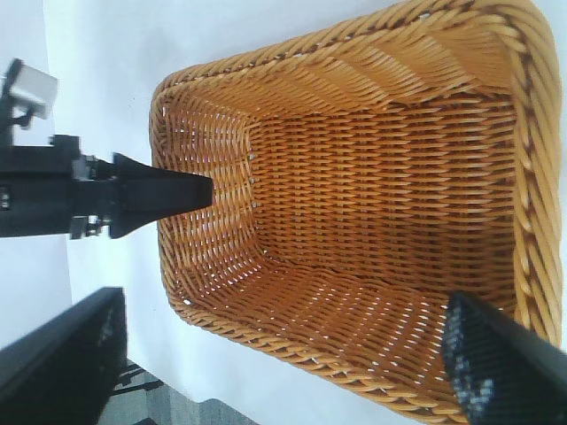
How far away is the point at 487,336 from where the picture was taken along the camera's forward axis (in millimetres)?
99

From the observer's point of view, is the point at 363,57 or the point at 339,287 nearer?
the point at 363,57

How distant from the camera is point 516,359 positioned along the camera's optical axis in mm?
89

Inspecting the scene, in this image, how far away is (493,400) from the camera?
3.84 inches

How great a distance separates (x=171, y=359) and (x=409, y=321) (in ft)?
1.27

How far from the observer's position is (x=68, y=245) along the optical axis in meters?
0.75

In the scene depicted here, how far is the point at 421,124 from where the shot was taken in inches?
11.27

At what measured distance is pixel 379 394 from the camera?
0.724ft

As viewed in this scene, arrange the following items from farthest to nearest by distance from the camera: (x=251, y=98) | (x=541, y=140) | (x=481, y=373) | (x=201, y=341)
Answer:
1. (x=201, y=341)
2. (x=251, y=98)
3. (x=541, y=140)
4. (x=481, y=373)

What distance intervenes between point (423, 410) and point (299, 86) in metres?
0.20

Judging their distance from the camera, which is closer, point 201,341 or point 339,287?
point 339,287

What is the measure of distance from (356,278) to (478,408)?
230mm

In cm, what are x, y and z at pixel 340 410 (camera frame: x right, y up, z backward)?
(3.8, -16.9, -36.9)

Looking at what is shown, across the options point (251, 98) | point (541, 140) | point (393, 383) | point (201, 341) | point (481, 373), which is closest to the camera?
point (481, 373)

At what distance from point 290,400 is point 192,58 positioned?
1.120ft

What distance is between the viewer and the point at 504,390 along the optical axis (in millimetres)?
93

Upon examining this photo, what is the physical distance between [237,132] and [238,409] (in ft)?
0.95

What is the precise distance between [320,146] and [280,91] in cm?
6.0

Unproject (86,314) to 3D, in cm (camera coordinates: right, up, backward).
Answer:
(-4.5, -2.4, -9.7)

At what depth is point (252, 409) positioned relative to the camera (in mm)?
455

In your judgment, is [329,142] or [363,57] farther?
[329,142]

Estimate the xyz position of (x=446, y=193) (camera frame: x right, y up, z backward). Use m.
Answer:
(0.094, 0.007, -0.280)

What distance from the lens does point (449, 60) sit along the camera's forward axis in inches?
9.00
